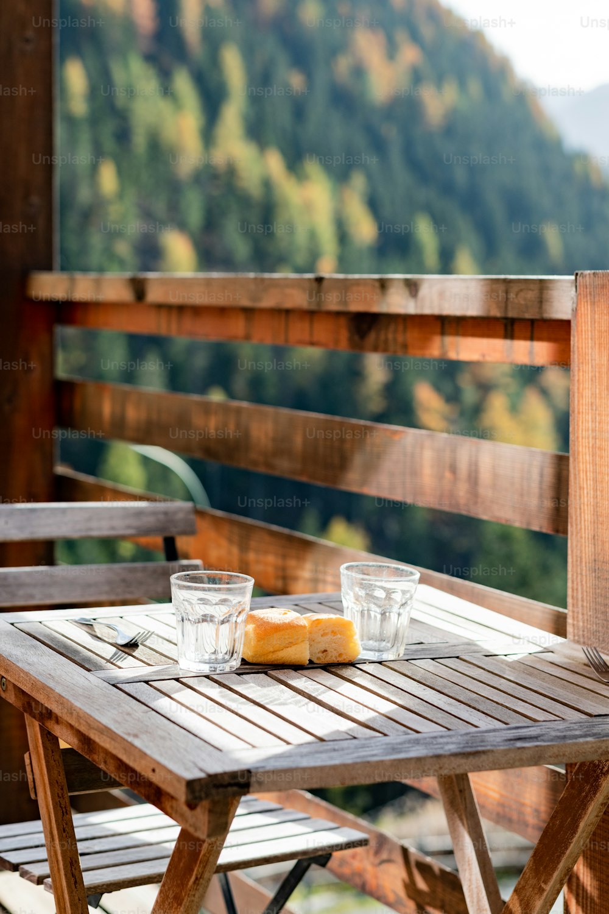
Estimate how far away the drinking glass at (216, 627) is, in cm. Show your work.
Opposite edges: (210, 570), (210, 673)
Real span ≈ 9.9 cm
Span in pixels = 673 - 570 = 103 px
Focal length ≈ 2320 px
Depth = focal length · real span / span in pixels = 2320 · 9.9 / 103 = 223.0 cm
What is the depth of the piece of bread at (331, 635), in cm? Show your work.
Opposite edges: (308, 639), (358, 639)
Real span ≈ 5.0 cm
Span in pixels = 358 - 308 = 50 px
Depth = focal length · real span / span in pixels = 2320 · 5.0 / 50 = 232.0 cm
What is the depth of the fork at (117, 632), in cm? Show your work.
Opposite edges: (73, 619), (149, 637)
Real span ≈ 8.0 cm
Span in pixels = √((149 - 73)² + (637 - 619)²) = 78 px
Depth = focal length · real span / span in pixels = 2320 · 8.0 / 78 = 237.9 cm
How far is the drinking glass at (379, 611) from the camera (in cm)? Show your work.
Opposite edges: (379, 562), (379, 660)
Real span ≈ 9.8 cm
Span in pixels = 660 - 562 = 98 px
Depth = focal length · real span / span in pixels = 2320 · 9.8 / 98 = 232.0 cm
